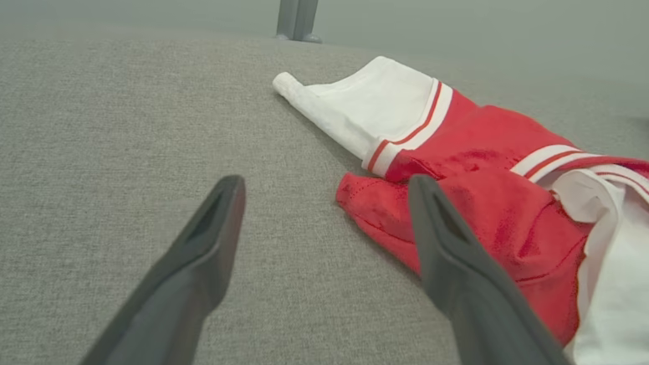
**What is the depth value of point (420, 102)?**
Looks like 318 millimetres.

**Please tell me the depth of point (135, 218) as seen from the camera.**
It's 218 millimetres away.

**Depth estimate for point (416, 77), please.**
Somewhere near 345 millimetres.

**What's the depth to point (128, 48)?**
Estimated at 351 millimetres.

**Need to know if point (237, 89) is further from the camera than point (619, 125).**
No

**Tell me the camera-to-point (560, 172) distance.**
Somewhere near 231 millimetres.

